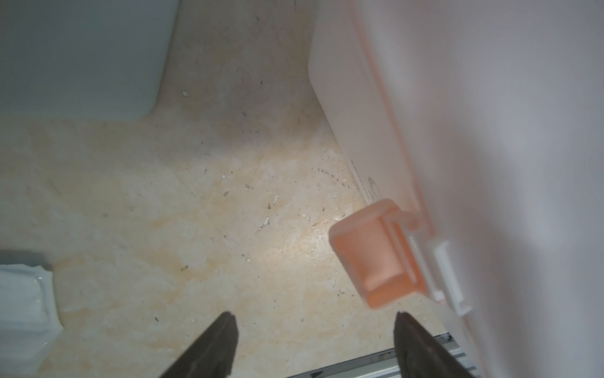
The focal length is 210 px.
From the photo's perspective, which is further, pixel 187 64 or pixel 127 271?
pixel 127 271

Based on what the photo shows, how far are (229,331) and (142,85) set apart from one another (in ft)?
0.56

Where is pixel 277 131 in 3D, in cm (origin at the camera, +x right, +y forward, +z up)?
(-2.6, 17.6, 5.3)

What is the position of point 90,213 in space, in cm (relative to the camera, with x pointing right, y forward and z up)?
(-18.7, 17.9, -1.1)

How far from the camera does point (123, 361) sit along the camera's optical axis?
22.4cm

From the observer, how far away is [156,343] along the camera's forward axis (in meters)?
0.22

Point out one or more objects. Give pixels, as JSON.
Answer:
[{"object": "peach latch", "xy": [376, 255]}]

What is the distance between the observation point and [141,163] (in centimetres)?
17.3

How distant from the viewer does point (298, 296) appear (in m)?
0.22

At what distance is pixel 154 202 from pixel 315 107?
158 millimetres

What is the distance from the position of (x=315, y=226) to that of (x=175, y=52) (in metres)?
0.17

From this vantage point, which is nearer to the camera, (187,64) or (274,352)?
(187,64)

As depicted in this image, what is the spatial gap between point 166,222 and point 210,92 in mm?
113

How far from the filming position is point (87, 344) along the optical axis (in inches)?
8.47

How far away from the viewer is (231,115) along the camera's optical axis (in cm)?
17.0

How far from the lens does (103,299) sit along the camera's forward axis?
20.4cm

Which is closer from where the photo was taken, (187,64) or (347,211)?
(187,64)

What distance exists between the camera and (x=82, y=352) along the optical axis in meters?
0.22
